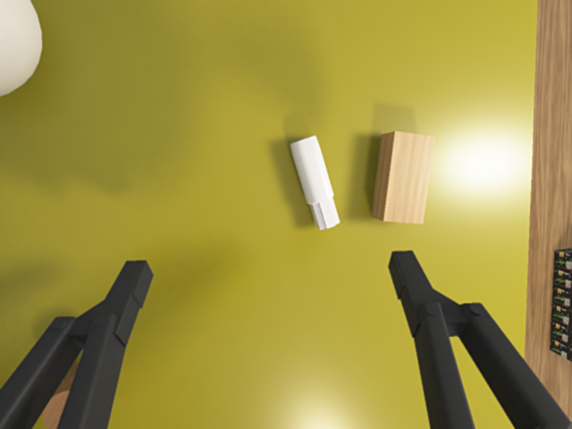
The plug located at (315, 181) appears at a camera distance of 17.3 centimetres.
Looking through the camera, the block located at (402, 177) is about 18.0 centimetres away.
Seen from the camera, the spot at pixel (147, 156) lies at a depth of 16.5 centimetres.
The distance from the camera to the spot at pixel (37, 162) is 15.5 centimetres.
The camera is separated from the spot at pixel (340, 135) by 18.5 centimetres.
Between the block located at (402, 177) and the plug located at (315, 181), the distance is 4.9 centimetres.
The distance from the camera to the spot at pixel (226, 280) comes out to 18.2 centimetres.
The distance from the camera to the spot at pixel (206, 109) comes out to 16.8 centimetres.
